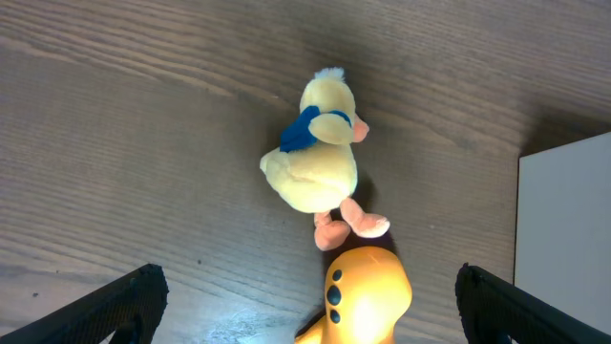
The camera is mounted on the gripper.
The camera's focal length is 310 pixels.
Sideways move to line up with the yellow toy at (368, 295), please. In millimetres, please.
43 mm to the right

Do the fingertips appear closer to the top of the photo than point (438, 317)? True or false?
true

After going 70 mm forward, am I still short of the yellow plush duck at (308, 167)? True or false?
true

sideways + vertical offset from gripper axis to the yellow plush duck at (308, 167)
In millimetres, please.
1 mm to the right, then 25 mm down

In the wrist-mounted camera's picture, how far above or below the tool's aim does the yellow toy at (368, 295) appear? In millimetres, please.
101 mm down

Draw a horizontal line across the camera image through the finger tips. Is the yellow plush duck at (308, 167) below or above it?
above

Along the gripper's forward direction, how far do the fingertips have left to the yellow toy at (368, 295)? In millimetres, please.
~87 mm

